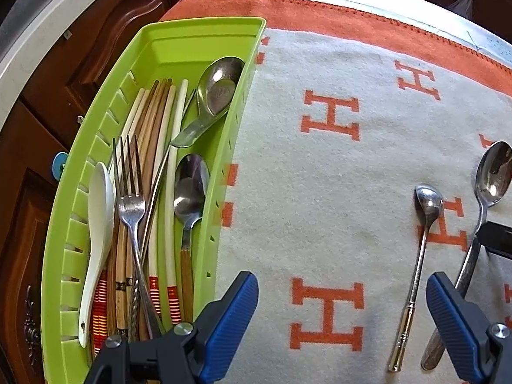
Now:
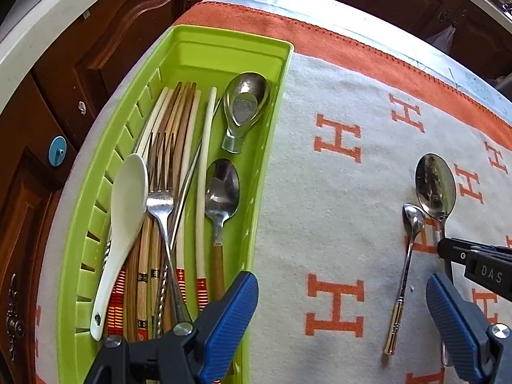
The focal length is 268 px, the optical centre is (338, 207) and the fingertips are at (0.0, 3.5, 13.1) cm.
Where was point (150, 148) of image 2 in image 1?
[123, 153]
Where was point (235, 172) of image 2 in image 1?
[204, 166]
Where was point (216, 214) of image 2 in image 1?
[186, 217]
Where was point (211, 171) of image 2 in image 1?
[180, 169]
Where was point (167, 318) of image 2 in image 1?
[142, 327]
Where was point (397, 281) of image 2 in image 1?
[407, 282]
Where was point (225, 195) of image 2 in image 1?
[195, 194]
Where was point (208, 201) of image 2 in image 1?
[176, 203]
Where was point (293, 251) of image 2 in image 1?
[273, 251]
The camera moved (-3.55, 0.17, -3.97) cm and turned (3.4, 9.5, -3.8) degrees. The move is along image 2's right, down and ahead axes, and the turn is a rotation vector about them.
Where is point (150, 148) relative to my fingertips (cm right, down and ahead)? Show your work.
In image 1: (123, 153)
Lens distortion: too large to triangulate
Depth by eye ≈ 16.4 cm
Right of the camera ≈ -14.4 cm
Down from the camera ≈ -4.5 cm
Offset = (right, down, depth) - fingertips = (-14.4, -4.5, 16.4) - (0.0, 3.5, 13.1) = (-14.4, -8.0, 3.3) cm
Would the fingertips close on that exact spot? no
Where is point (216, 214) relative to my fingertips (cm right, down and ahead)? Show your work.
In image 1: (186, 217)
Lens distortion: too large to triangulate
Depth by eye ≈ 16.9 cm
Right of the camera ≈ -8.3 cm
Down from the camera ≈ 0.5 cm
Offset = (right, down, depth) - fingertips = (-8.3, 0.5, 16.9) - (0.0, 3.5, 13.1) = (-8.3, -3.0, 3.8) cm
Would the fingertips close on that exact spot? no
